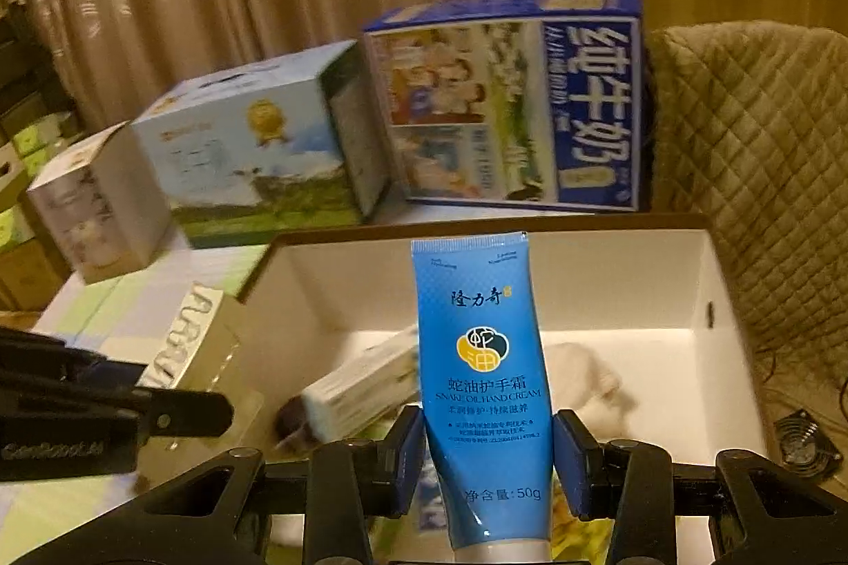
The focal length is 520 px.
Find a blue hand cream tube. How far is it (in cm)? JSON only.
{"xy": [483, 375], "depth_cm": 14.9}
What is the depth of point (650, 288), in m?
0.389
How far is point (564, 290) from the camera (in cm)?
40.1
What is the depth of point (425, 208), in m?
0.612
